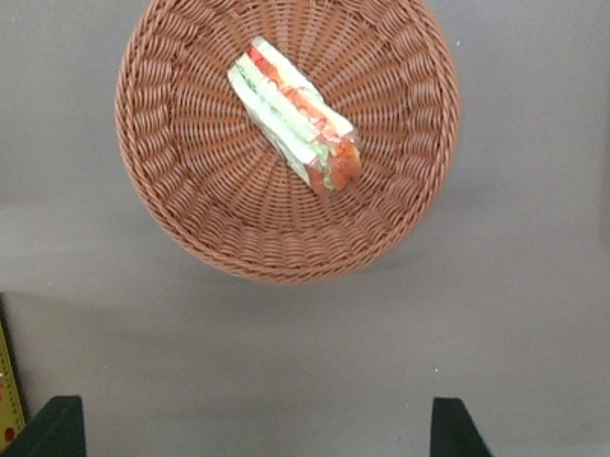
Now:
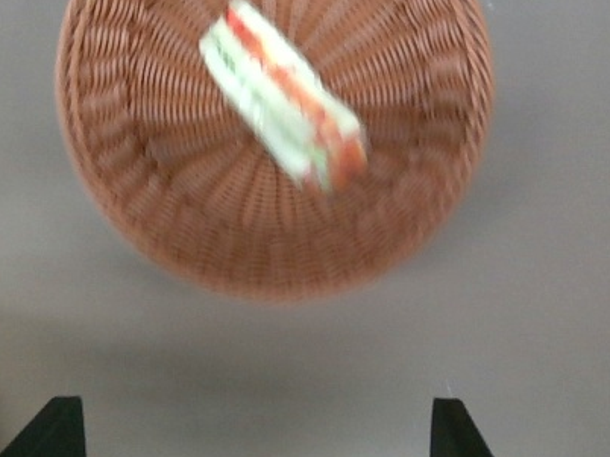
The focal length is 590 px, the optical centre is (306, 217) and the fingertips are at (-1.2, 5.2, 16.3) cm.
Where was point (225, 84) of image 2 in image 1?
[248, 101]
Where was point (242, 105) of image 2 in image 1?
[261, 117]
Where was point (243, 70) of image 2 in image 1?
[263, 90]
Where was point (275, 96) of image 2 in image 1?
[288, 108]
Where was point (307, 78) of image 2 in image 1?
[313, 94]
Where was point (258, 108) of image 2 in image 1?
[275, 118]
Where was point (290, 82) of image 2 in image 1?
[299, 98]
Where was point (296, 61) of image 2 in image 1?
[304, 82]
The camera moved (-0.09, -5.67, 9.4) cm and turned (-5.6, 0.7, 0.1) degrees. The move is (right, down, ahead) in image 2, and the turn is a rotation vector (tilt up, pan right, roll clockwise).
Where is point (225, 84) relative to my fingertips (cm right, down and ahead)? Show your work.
Same point in image 1: (248, 101)
Lens distortion: small
Corrected for the turn = (248, 101) rotated by (5.6, -0.7, -0.1) degrees = (239, 40)
Disparity in y = 40 − 84 = -44 px
Pixels from centre = 40 − 217 = -177 px
Depth = (focal length × move down − pixels from centre × move ahead) ÷ disparity = (590 × (-5.67) − (-177) × 9.4) ÷ (-44) = (-3345.3 − (-1663.8)) ÷ (-44) = -1681.5 ÷ (-44) = 38.2 cm
Right of the camera = (x − centre x) × depth ÷ focal length = (225 − 306) × 38.2 ÷ 590 = -5.2 cm
Down from the camera = (y − centre y) × depth ÷ focal length = (84 − 217) × 38.2 ÷ 590 = -8.6 cm
From the fingertips = (right, down, depth) − fingertips = (-5.2, -8.6, 38.2) − (-1.2, 5.2, 16.3) = (-4.0, -13.8, 21.9) cm
Is that point where the fingertips would close? no
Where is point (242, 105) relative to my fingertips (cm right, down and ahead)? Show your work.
Same point in image 1: (261, 117)
Lens distortion: small
Corrected for the turn = (261, 117) rotated by (5.6, -0.7, -0.1) degrees = (252, 56)
Disparity in y = 56 − 105 = -49 px
Pixels from centre = 56 − 217 = -161 px
Depth = (focal length × move down − pixels from centre × move ahead) ÷ disparity = (590 × (-5.67) − (-161) × 9.4) ÷ (-49) = (-3345.3 − (-1513.4)) ÷ (-49) = -1831.9 ÷ (-49) = 37.4 cm
Right of the camera = (x − centre x) × depth ÷ focal length = (242 − 306) × 37.4 ÷ 590 = -4.1 cm
Down from the camera = (y − centre y) × depth ÷ focal length = (105 − 217) × 37.4 ÷ 590 = -7.1 cm
From the fingertips = (right, down, depth) − fingertips = (-4.1, -7.1, 37.4) − (-1.2, 5.2, 16.3) = (-2.9, -12.3, 21.1) cm
Is that point where the fingertips would close? no
